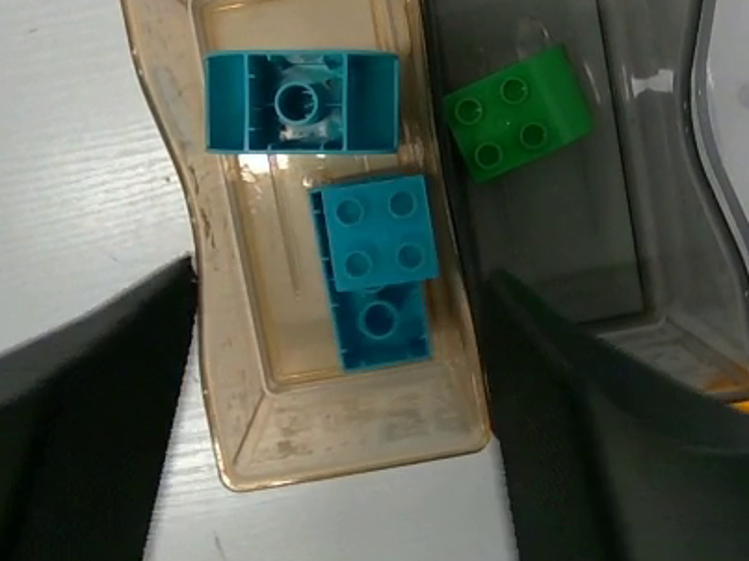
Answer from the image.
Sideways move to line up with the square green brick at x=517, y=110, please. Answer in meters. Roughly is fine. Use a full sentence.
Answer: The side-to-side move that centers the gripper on the square green brick at x=517, y=110 is 0.06 m right.
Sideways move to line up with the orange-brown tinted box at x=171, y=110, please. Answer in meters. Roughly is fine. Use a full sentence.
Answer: The side-to-side move that centers the gripper on the orange-brown tinted box at x=171, y=110 is 0.05 m left.
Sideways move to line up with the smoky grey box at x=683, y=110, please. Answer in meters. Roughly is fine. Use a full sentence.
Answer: The side-to-side move that centers the gripper on the smoky grey box at x=683, y=110 is 0.10 m right.
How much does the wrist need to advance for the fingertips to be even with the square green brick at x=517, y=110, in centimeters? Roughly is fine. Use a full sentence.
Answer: Ignoring sideways offset, the square green brick at x=517, y=110 is ahead of the fingertips along the approach axis by 9 cm.
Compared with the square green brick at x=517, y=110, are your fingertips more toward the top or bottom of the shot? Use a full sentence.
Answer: The fingertips are nearer the bottom of the shot than the square green brick at x=517, y=110.
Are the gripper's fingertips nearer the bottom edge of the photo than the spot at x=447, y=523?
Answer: No.
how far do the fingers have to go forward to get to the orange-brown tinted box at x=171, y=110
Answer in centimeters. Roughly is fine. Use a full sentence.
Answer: The gripper's remaining advance to be level with the orange-brown tinted box at x=171, y=110 is 8 cm.
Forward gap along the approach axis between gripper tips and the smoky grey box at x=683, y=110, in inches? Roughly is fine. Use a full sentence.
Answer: Along the gripper's pointing direction, the smoky grey box at x=683, y=110 lies ahead of the fingertips by 3 in.
